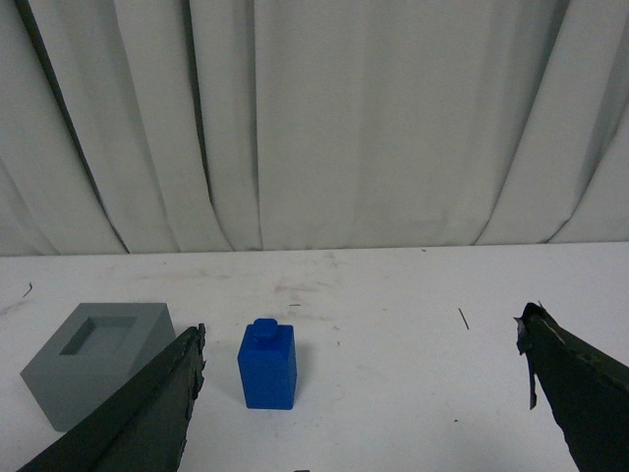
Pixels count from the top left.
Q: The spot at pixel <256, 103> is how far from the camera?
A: Approximately 47 centimetres.
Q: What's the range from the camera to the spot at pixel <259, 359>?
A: Close to 34 centimetres.
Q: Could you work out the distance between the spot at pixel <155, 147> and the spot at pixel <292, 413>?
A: They're about 35 centimetres apart.
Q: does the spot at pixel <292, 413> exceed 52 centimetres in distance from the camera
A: nope
